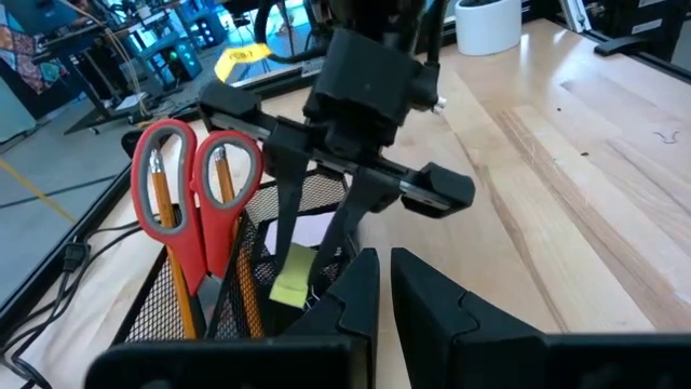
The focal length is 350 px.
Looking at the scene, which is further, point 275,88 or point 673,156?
point 275,88

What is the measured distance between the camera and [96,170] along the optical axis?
292.1cm

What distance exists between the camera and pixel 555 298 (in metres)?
0.220

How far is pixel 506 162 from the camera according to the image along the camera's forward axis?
1.096 feet

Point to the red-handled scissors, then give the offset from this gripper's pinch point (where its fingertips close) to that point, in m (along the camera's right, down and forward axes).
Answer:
(195, 205), offset (-0.097, -0.015, 0.089)

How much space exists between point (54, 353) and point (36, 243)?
260.1 cm

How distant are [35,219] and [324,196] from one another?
3.103 meters

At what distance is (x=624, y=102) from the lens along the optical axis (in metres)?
0.354

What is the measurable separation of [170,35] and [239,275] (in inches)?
175.94

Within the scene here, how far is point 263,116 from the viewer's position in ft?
0.718

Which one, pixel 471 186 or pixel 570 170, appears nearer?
pixel 471 186

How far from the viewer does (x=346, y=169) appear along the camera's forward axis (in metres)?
0.229

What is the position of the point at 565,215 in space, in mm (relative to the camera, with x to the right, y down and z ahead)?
(167, 13, 267)

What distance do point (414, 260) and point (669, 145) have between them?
1.072 feet

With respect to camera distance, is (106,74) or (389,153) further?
(106,74)

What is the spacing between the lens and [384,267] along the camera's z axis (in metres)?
0.279

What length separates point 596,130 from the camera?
332 millimetres

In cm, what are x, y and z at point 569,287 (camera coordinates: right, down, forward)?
(14.2, 5.8, 22.3)
